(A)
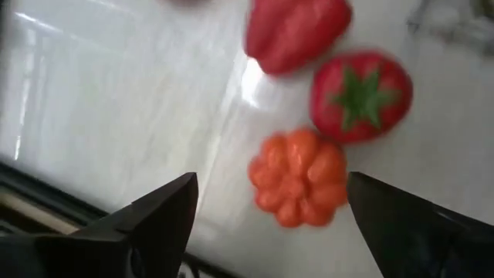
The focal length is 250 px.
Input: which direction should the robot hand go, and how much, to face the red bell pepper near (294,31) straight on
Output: right: 0.019 m; up: 0.068 m
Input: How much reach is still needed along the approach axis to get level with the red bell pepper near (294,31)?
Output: 0.080 m
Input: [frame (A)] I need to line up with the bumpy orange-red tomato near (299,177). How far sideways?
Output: right: 0.026 m
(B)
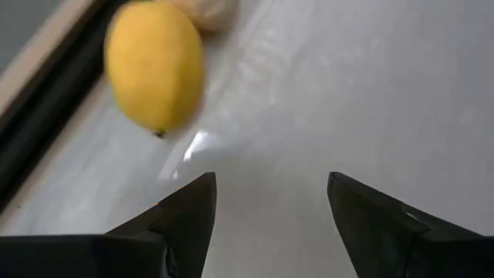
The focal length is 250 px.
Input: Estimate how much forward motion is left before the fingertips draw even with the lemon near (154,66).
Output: 0.023 m
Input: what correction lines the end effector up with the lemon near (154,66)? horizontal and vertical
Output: left: 0.054 m; up: 0.049 m
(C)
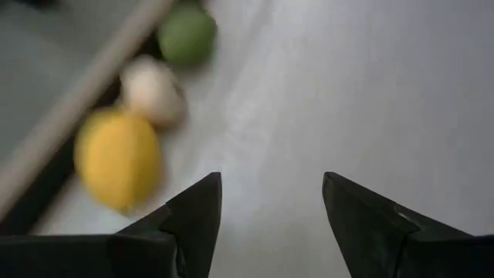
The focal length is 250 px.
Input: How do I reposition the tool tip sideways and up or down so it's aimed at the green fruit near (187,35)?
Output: left: 0.061 m; up: 0.068 m
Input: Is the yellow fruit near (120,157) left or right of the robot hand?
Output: left
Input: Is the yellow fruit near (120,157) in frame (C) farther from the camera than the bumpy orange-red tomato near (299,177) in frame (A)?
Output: nope
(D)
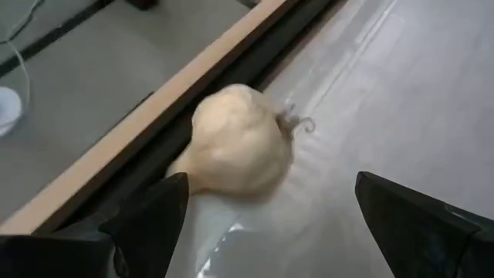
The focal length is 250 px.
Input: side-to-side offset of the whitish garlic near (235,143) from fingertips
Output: left: 0.015 m
